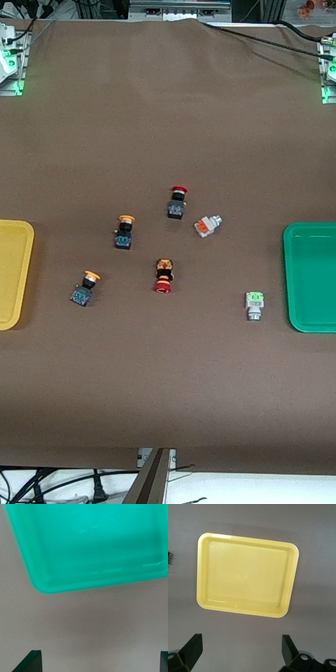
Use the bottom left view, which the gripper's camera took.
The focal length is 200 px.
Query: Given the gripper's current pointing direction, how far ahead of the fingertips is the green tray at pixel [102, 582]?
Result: Approx. 30.0 centimetres
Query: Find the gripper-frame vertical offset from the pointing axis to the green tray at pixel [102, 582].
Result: 2.9 centimetres up
